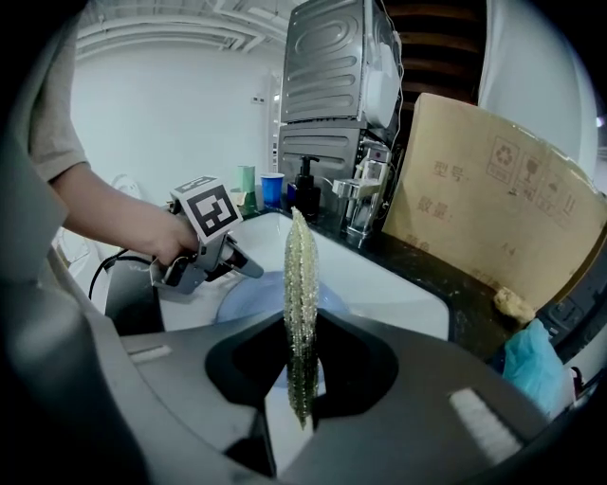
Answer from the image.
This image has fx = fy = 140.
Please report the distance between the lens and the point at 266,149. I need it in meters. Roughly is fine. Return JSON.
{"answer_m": 2.07}
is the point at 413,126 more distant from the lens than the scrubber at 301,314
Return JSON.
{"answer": true}
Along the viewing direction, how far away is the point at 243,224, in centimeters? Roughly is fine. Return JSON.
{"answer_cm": 33}
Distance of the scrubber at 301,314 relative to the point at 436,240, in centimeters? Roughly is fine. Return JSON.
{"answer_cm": 32}
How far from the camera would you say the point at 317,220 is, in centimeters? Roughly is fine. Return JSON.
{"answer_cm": 34}
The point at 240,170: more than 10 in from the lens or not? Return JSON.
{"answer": true}
